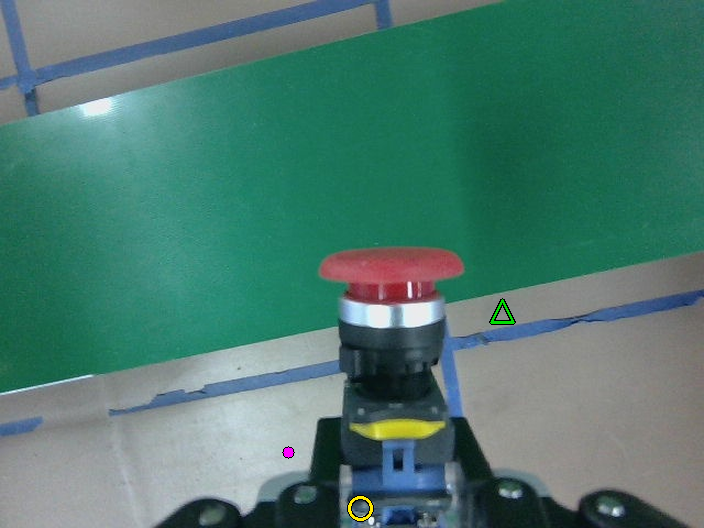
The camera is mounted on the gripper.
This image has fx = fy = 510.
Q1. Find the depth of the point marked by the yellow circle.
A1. Approx. 127 millimetres

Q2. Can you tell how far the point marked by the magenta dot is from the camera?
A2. Approx. 378 millimetres

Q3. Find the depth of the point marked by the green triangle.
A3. Approx. 356 millimetres

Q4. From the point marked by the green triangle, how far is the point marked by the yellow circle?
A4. Approx. 252 millimetres

